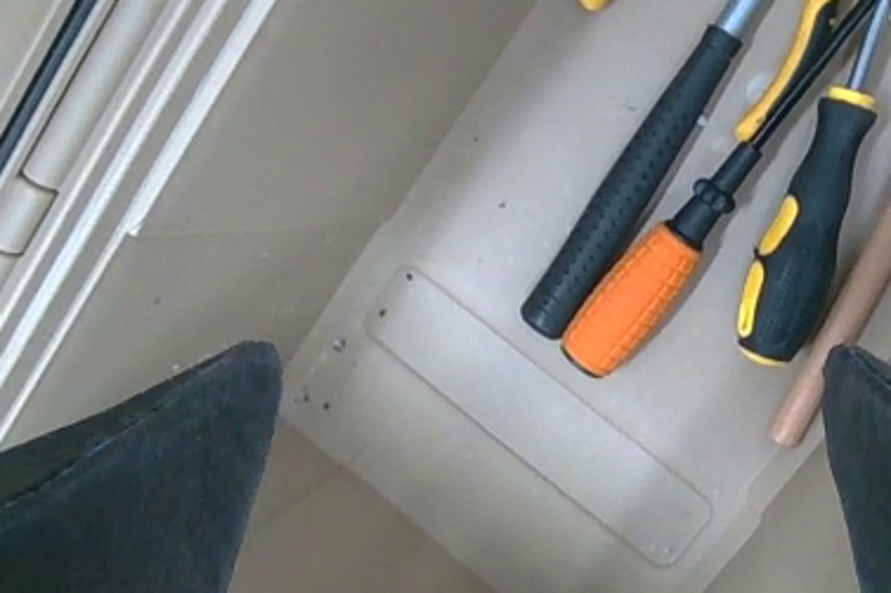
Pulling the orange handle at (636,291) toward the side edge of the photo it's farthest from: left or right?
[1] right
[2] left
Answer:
[2]
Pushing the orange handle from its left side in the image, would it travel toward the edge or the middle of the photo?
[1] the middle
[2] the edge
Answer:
[2]
